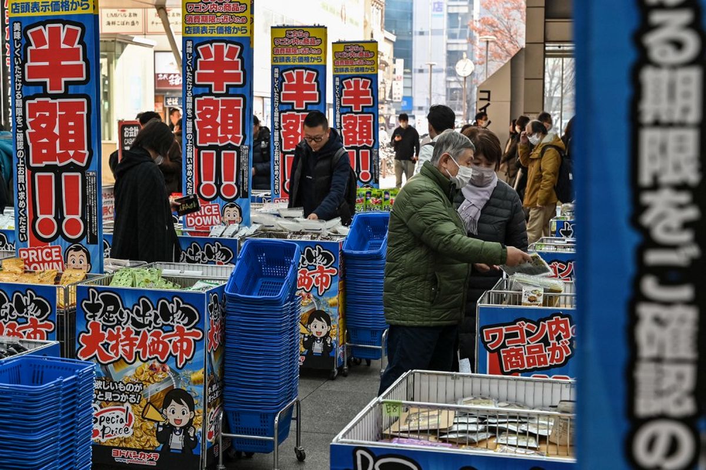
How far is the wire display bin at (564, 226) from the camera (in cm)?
927.3
